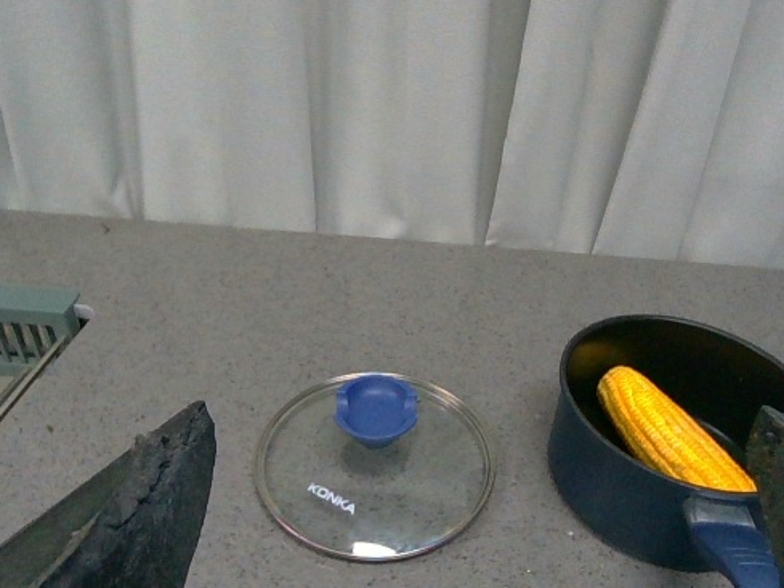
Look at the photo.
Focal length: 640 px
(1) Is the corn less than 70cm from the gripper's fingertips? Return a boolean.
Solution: True
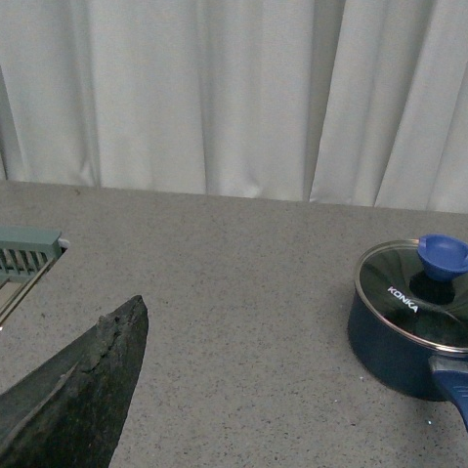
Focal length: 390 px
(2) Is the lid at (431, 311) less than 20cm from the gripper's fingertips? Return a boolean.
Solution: False
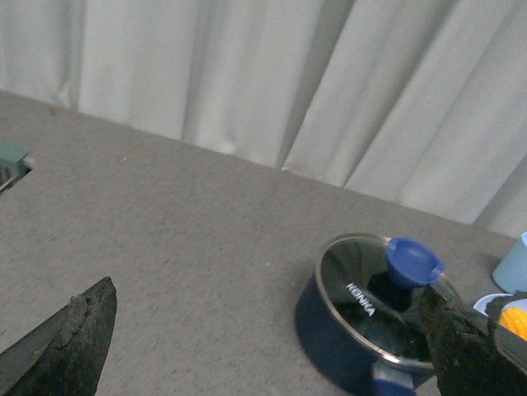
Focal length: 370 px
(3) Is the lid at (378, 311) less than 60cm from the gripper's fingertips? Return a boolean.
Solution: True
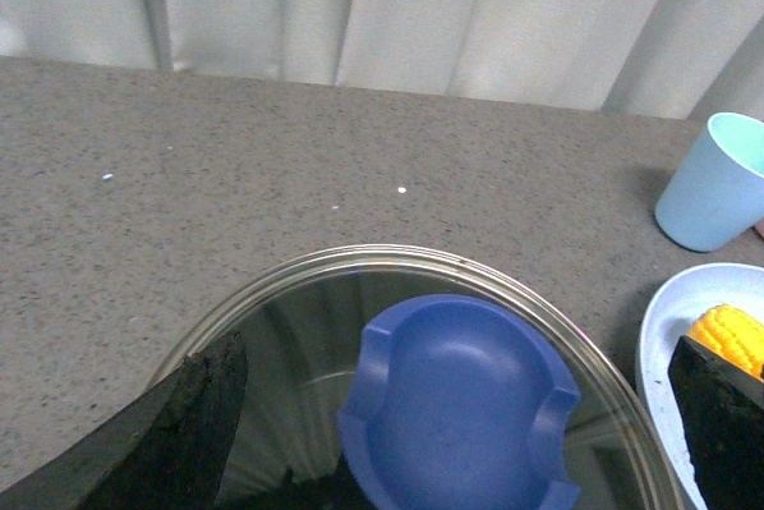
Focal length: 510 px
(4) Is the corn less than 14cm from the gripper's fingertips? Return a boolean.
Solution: False
